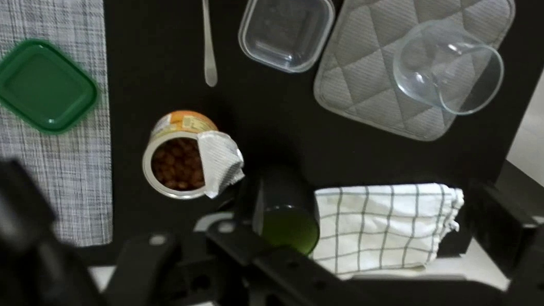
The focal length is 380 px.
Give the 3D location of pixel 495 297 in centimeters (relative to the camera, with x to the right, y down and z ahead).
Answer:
(5.2, 3.4, 8.6)

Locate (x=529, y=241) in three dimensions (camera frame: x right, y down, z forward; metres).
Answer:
(0.079, 0.027, 0.113)

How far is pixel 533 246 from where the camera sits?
9.8 cm

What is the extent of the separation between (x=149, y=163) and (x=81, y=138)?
0.104 m

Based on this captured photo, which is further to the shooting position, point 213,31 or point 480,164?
point 480,164

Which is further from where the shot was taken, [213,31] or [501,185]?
[501,185]

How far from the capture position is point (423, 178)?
557 millimetres

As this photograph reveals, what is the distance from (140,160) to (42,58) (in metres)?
0.152

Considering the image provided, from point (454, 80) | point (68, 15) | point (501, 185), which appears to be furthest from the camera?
point (501, 185)

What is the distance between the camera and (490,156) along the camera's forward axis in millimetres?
554

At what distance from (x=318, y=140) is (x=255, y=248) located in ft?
1.343

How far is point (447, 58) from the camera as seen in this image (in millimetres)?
456

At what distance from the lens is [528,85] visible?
19.81 inches

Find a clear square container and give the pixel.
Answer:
[287,21]

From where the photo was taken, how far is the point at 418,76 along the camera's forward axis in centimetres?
44.8

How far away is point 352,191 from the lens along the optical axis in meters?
0.538

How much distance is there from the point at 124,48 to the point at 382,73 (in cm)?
29.9

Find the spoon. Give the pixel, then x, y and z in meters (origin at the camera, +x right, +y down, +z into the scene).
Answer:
(208, 34), at (-0.070, -0.130, 0.420)

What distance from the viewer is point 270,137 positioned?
1.618 feet
